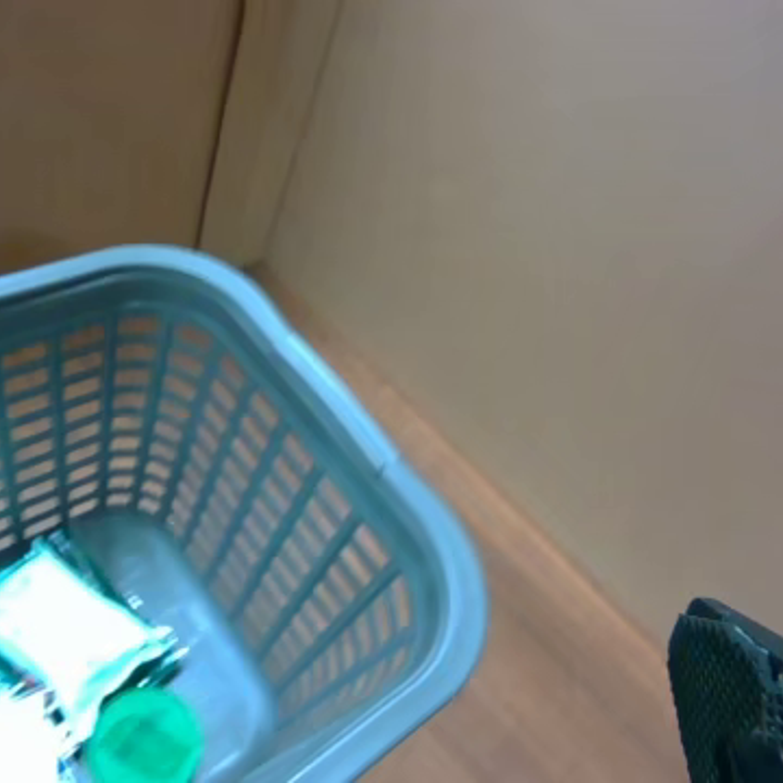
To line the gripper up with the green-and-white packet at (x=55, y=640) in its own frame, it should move 17.3 cm left and 28.0 cm down.
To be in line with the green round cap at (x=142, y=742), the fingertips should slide 11.1 cm left.
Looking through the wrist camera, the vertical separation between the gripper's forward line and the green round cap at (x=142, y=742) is 32.6 cm down.
